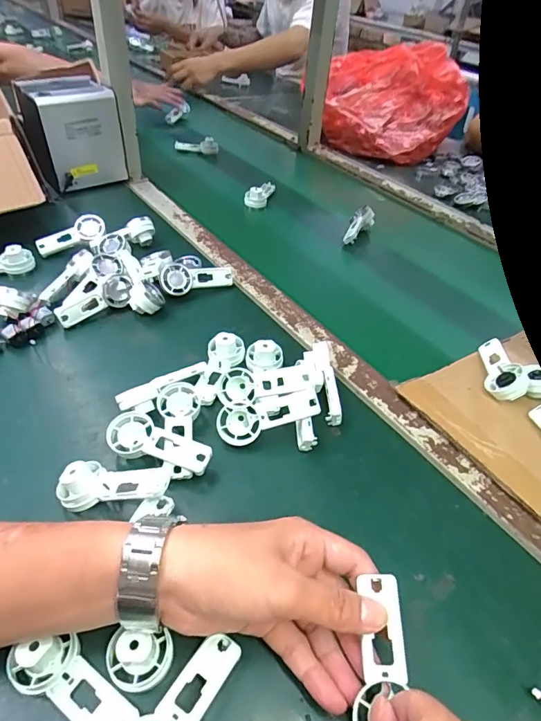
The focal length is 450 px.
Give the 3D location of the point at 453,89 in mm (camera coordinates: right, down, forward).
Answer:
(420, -622, 1040)

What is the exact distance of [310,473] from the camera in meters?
0.406

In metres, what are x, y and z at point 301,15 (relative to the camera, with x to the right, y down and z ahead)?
(0.097, -1.091, 1.434)

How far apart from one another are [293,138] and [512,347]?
824mm

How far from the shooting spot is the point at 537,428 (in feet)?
1.459

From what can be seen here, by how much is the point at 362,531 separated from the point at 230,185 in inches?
34.58

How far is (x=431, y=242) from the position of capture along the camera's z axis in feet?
2.717

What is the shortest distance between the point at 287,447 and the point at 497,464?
0.620 ft

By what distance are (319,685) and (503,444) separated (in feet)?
0.889

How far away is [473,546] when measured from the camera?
0.357 metres

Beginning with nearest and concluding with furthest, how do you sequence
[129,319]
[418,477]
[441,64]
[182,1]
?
[418,477] < [129,319] < [441,64] < [182,1]

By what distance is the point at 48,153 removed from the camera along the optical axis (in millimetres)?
728

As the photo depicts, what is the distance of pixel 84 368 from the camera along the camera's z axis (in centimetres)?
48.5

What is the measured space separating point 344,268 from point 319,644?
1.688 feet

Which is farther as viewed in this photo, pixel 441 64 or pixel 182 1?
pixel 182 1

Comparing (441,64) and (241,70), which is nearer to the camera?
(441,64)

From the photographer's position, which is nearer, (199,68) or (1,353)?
(1,353)

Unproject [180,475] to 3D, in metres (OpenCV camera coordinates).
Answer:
(-0.076, 0.096, 0.380)

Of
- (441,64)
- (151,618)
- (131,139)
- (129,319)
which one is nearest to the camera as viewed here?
(151,618)

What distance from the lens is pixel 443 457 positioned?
42.1cm

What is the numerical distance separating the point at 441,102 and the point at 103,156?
2.518ft

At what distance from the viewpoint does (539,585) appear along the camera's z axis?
0.338 metres

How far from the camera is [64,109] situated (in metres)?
0.704
